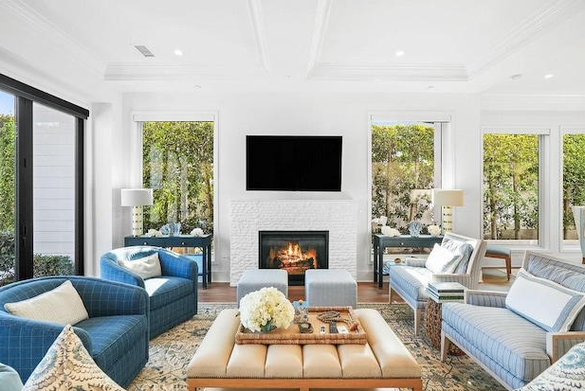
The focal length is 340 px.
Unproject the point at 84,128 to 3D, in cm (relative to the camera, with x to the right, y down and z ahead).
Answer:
(-278, -90, 460)

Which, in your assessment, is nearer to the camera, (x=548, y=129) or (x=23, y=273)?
(x=23, y=273)

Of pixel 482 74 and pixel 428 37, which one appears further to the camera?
pixel 482 74

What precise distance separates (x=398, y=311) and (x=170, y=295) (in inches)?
95.9

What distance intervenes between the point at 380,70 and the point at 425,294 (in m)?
2.76

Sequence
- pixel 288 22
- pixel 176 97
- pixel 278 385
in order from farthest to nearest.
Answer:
1. pixel 176 97
2. pixel 288 22
3. pixel 278 385

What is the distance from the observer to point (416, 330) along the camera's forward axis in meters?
3.17

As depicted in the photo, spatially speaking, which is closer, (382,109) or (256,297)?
(256,297)

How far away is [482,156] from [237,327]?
15.4 ft

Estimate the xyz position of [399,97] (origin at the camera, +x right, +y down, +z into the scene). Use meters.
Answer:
(1.57, -1.44, 5.05)

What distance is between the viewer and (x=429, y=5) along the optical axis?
2.92 m

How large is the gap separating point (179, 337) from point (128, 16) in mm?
2953

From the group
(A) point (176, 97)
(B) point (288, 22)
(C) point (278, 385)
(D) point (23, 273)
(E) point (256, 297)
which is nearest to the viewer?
(C) point (278, 385)

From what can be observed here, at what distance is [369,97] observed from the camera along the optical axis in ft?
16.5

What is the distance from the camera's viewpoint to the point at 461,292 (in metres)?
2.79

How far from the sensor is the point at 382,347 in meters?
2.04

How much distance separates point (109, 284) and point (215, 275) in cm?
254

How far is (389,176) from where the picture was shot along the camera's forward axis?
17.1 ft

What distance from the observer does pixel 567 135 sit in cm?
578

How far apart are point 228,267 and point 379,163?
274 centimetres

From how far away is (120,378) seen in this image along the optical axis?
85.5 inches

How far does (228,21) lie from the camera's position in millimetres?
3167

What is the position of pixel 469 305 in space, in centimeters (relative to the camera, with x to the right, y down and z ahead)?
(135, 83, 261)
